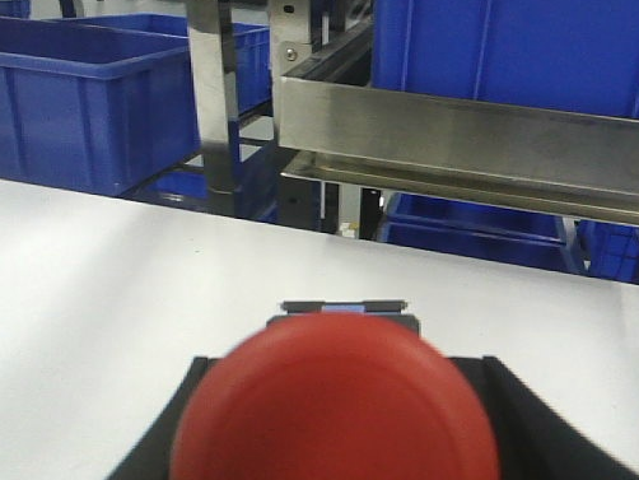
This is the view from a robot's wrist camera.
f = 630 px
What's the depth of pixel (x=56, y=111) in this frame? Approximately 0.797 meters.
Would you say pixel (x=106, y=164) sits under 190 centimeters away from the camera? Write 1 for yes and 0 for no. 1
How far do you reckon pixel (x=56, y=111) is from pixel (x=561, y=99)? The distance is about 0.593 meters.
